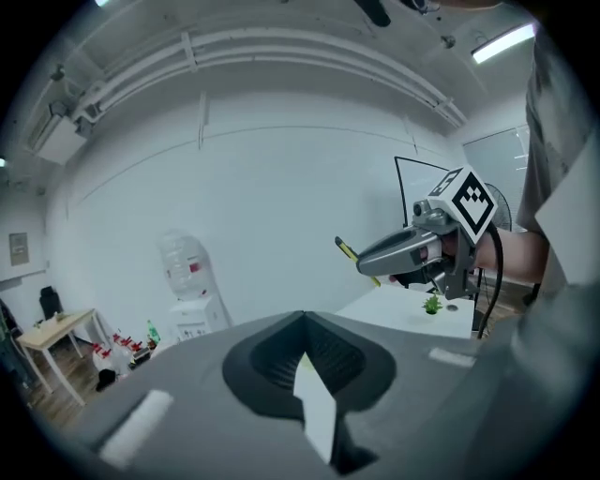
The estimated depth of the spot at column 240, row 172 from the camera is 3.3 feet.
The spot at column 349, row 215 is at a depth of 4.0 feet.
The scene depth at the spot at column 296, row 280 is 3.8 feet.
